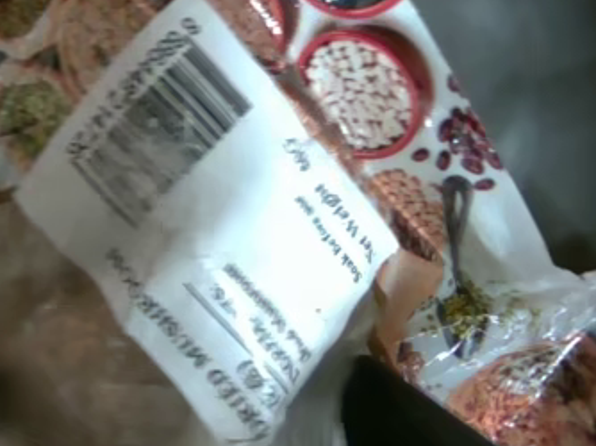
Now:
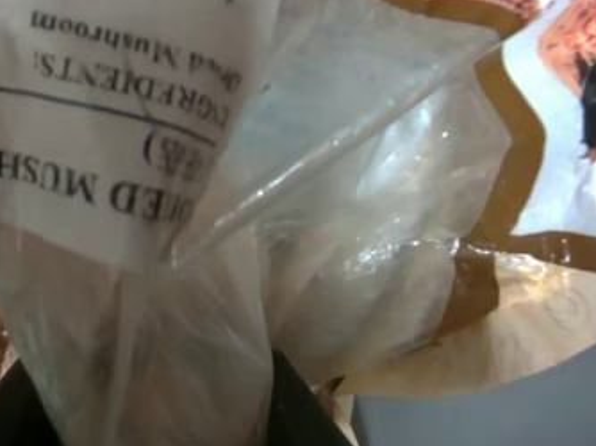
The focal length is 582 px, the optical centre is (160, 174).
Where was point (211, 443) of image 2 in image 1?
out of view
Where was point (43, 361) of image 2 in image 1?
moved
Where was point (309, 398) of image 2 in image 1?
on the gripper
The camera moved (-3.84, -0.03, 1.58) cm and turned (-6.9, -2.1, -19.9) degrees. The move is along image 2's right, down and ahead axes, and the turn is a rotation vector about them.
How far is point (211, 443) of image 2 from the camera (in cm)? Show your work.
In image 1: out of view, so can't triangulate
Estimated depth ≈ 7.0 cm
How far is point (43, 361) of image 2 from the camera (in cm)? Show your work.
In image 1: it moved, so can't triangulate
Estimated depth ≈ 7.2 cm
